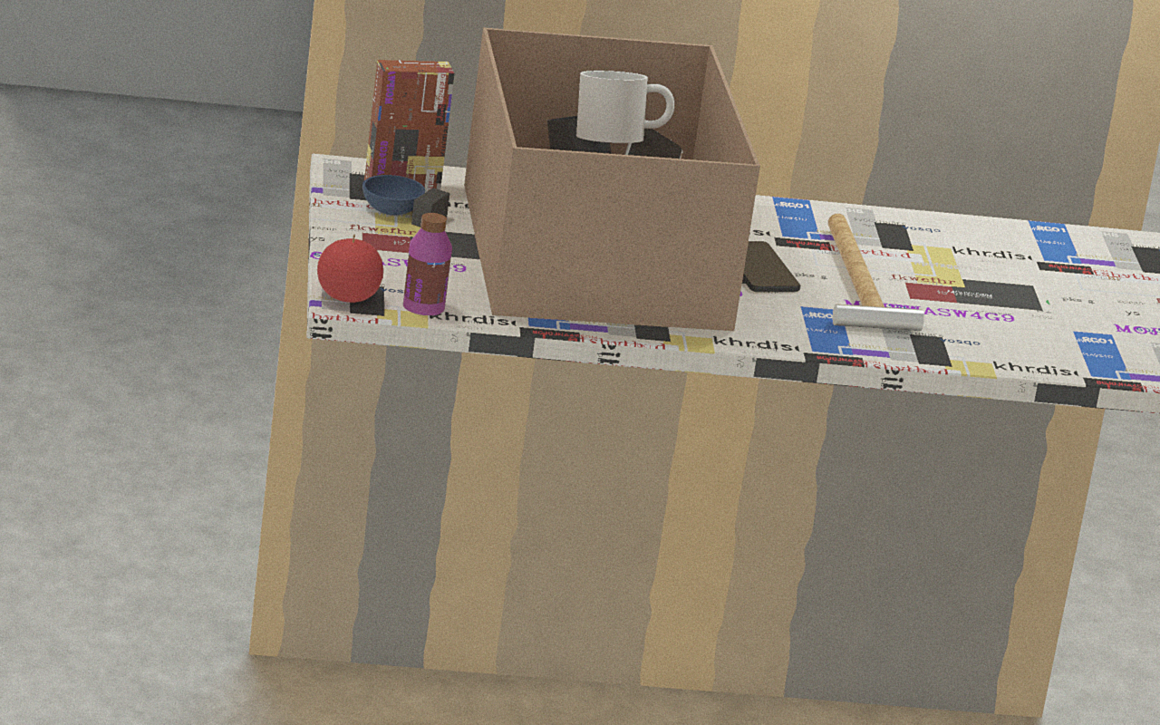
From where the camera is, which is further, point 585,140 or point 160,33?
point 160,33

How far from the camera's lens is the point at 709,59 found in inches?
194.05

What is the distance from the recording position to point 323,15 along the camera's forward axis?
16.951 ft

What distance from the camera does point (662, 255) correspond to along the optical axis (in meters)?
4.616

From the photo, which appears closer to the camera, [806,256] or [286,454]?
[806,256]

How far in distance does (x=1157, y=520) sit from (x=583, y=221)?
2066 mm

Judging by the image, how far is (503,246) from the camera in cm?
458.7

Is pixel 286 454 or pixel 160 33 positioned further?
pixel 160 33

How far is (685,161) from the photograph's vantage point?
456.5 cm

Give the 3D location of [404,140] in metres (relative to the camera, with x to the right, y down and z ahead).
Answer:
(-0.225, -0.284, 4.886)

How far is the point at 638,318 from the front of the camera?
15.255 ft

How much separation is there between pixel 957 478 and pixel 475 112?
3.416 ft

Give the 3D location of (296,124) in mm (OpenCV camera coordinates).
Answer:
(-554, -465, 7462)

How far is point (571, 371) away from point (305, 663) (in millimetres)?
603

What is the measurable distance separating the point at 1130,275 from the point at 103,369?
206.3cm

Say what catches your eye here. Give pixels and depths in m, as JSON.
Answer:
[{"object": "hammer", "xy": [866, 289], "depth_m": 4.777}, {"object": "phone", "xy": [767, 270], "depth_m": 4.833}]

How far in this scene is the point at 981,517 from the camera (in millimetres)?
5560

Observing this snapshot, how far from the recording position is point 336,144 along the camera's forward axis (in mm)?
5249
